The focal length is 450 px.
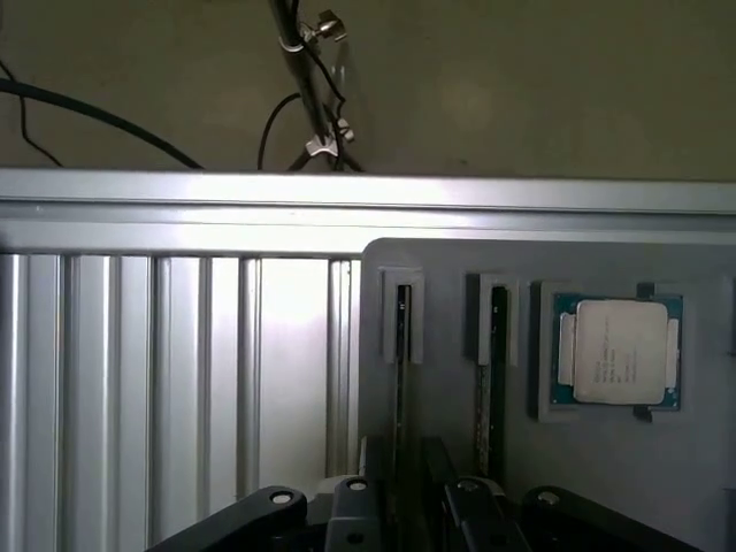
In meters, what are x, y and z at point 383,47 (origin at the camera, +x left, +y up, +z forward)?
(-0.038, 0.546, 1.052)

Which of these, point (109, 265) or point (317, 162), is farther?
point (317, 162)

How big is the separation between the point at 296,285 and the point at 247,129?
0.94 m

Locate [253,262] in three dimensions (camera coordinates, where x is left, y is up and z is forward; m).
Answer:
(0.051, 0.008, 0.202)

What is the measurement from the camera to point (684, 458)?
195 mm

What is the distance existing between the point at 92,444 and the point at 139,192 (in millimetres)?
113

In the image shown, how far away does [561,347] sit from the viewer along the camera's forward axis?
18.2cm

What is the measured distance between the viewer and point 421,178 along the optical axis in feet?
0.66

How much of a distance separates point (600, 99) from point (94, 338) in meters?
1.19

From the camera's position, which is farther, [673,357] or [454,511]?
[673,357]

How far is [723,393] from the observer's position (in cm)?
19.4

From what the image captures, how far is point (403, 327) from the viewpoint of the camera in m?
0.17

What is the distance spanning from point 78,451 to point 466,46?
1128 millimetres

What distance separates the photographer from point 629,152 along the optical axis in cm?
106.4

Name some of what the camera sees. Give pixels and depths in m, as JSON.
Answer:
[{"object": "ram", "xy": [403, 369], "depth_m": 0.190}, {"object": "grey holder", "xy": [447, 265], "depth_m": 0.192}, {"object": "processor", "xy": [620, 350], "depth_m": 0.181}]

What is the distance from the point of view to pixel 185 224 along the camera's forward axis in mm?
198

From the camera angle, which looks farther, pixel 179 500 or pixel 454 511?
pixel 179 500

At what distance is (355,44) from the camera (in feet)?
3.44
